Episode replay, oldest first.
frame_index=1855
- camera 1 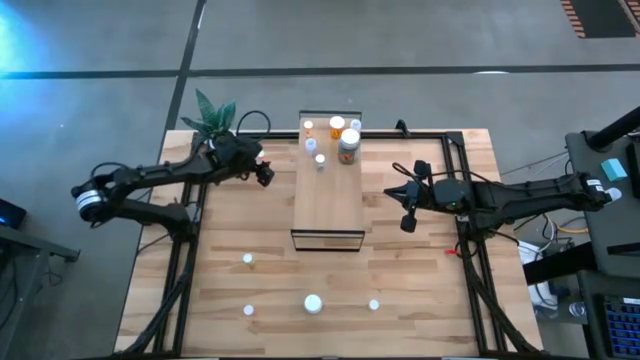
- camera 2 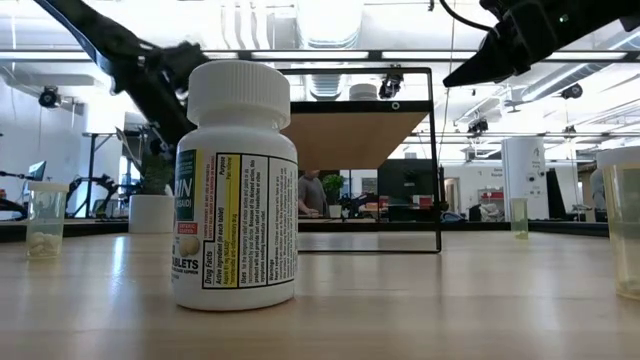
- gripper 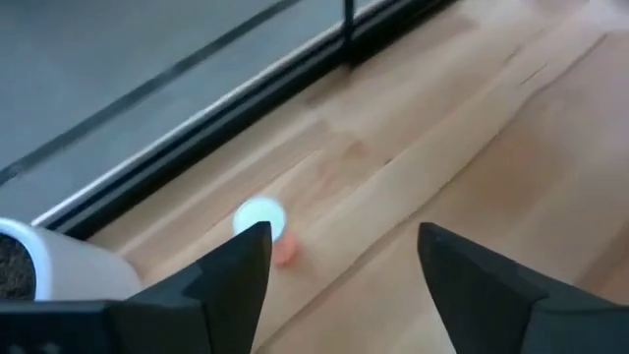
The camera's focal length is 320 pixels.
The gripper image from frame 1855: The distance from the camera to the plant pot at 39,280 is 13.4 cm.
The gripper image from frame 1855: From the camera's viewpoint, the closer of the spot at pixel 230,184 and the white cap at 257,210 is the white cap at 257,210.
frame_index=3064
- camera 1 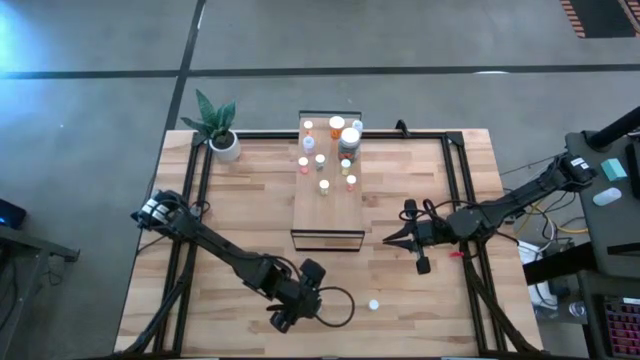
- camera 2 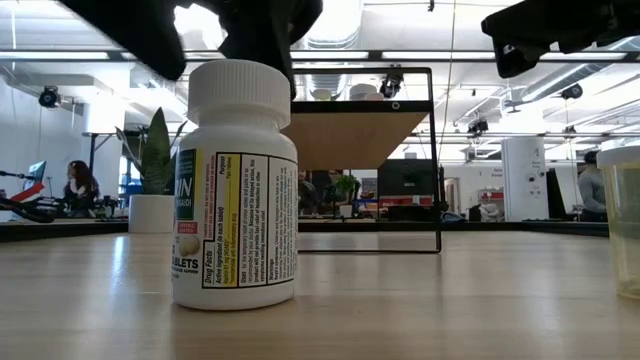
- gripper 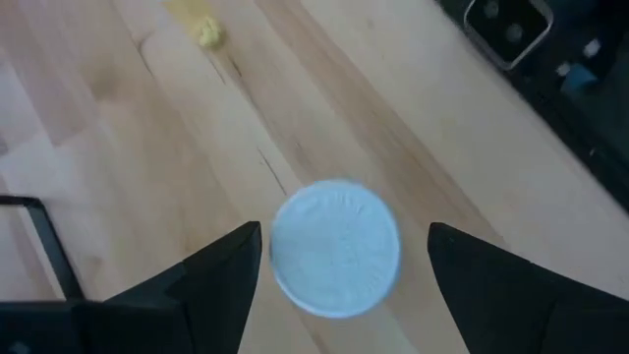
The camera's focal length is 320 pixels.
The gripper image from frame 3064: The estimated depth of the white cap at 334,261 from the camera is 9.8 cm.
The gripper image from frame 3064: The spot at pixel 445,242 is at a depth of 9.3 cm.
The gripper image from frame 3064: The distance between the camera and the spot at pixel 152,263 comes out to 20.2 cm.
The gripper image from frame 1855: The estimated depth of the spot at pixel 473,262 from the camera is 7.5 cm.
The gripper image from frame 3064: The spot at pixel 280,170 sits 20.1 cm from the camera.
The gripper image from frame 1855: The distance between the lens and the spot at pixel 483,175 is 22.2 cm.
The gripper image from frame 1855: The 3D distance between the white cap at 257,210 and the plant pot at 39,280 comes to 9.6 cm.
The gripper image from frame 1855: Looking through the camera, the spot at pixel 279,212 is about 15.1 cm away.
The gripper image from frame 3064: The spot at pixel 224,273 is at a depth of 7.4 cm.
